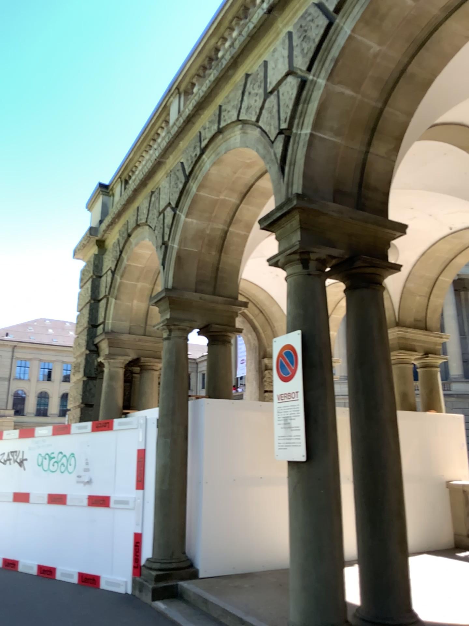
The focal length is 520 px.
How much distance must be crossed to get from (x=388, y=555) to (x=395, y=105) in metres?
3.90

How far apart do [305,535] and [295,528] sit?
0.29ft

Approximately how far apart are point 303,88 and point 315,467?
10.6 ft

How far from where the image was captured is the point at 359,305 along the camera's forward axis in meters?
4.69

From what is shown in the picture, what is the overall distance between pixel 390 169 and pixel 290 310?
1790 mm

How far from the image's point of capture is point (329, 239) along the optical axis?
4.62m

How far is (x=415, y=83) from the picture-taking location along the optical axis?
4.72m

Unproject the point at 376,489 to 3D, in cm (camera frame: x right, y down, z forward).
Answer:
(114, 144, 422)

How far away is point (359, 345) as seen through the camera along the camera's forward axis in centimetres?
463

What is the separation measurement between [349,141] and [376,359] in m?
1.98

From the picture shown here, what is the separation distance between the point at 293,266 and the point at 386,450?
1707mm

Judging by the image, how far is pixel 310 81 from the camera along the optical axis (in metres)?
4.53

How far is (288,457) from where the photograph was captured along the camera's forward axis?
157 inches

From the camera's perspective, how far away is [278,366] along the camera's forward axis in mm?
4211

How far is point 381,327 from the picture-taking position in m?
4.62

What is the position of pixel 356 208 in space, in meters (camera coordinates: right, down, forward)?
(1.13, -0.96, 4.83)

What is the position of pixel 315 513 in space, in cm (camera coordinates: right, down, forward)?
(59, 151, 387)

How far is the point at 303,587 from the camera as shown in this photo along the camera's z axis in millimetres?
3805
